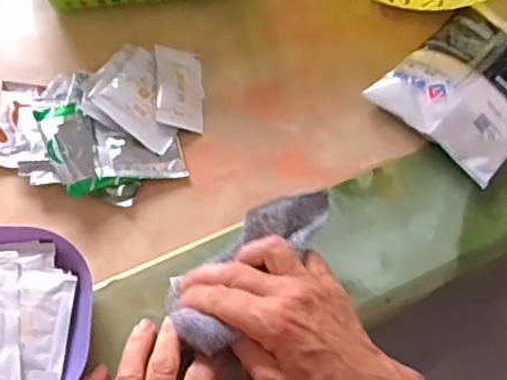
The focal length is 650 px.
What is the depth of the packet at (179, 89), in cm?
50.5
